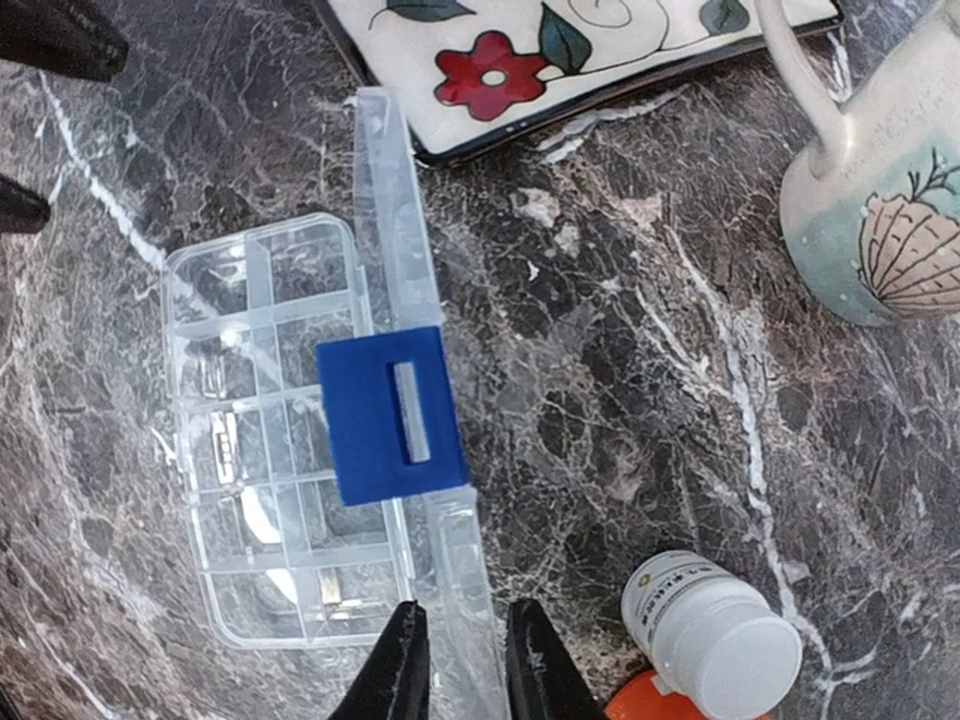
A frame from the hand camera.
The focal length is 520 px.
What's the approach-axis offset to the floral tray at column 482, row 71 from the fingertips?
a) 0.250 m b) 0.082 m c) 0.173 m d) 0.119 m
d) 0.119 m
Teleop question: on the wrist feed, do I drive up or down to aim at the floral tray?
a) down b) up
b) up
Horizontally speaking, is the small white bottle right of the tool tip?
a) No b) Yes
b) Yes
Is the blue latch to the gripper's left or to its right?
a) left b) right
a) left
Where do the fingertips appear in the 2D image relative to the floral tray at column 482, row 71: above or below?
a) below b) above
a) below
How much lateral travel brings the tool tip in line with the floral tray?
0.005 m right.
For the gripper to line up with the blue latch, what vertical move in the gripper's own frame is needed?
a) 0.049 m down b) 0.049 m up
b) 0.049 m up
